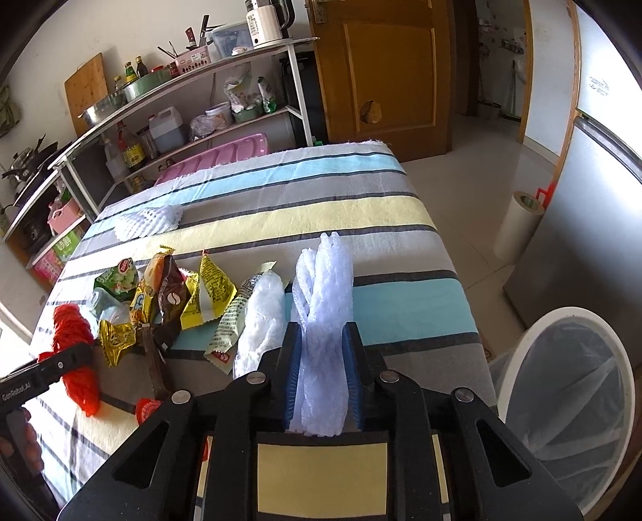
The yellow wrapper at (209, 293) and the surface at (113, 255) are 23.2cm apart.
The camera depth at the brown coffee wrapper at (171, 305) is 16.4cm.
Looking through the camera, the surface at (263, 427) is about 6.3cm away.
In this image, the depth of the striped desk at (401, 257) is roughly 18.0cm.
From the viewpoint of this photo, the surface at (176, 295) is 17.3cm away.
